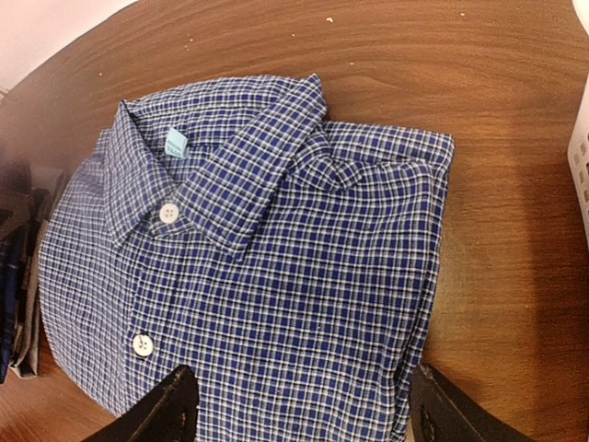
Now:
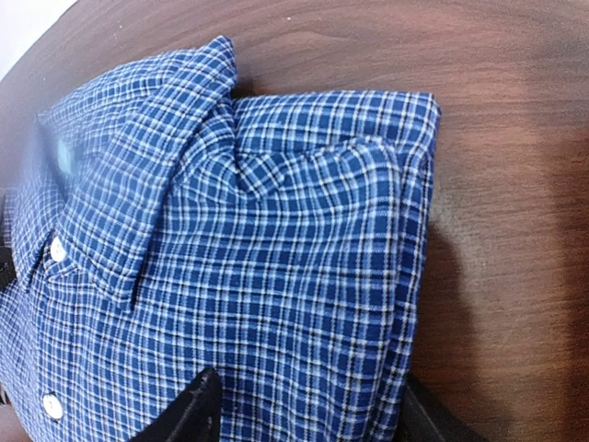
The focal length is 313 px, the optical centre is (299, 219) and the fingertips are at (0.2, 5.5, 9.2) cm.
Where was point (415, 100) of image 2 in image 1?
[441, 138]
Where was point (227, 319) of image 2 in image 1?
[320, 263]
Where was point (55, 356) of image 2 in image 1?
[155, 300]
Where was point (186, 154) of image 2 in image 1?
[298, 154]
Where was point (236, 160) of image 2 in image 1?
[332, 163]
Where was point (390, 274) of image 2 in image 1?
[427, 232]
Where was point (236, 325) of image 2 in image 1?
[325, 267]
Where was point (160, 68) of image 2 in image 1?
[265, 88]
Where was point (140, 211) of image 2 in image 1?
[260, 189]
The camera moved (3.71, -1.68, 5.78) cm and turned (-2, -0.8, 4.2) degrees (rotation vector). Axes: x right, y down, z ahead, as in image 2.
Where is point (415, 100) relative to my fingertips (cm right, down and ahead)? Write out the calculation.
Same point in image 1: (441, 138)
Lens distortion: too large to triangulate
Estimated depth ≈ 8.8 cm
Right of the camera ≈ 3.6 cm
Down from the camera ≈ -3.7 cm
From the fingertips = (right, down, depth) − fingertips = (3.6, -3.7, 8.8) − (0.2, 5.5, 9.2) = (3.4, -9.2, -0.4) cm
Between the fingers? no
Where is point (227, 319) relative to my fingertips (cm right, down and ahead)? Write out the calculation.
Same point in image 1: (320, 263)
Lens distortion: small
With the camera's turn undone = (320, 263) rotated by (2, 0.8, -4.2) degrees = (327, 250)
Disparity in x = 327 − 227 = 100 px
Pixels from centre = 327 − 299 = 28 px
Depth = (focal length × move right − pixels from centre × move ahead) / disparity = (313 × 3.71 − 28 × 5.78) / 100 = (1161.23 − 161.84) / 100 = 999.39 / 100 = 10.0 cm
Right of the camera ≈ -2.4 cm
Down from the camera ≈ 3.4 cm
From the fingertips = (right, down, depth) − fingertips = (-2.4, 3.4, 10.0) − (0.2, 5.5, 9.2) = (-2.6, -2.1, 0.8) cm
Between the fingers? no
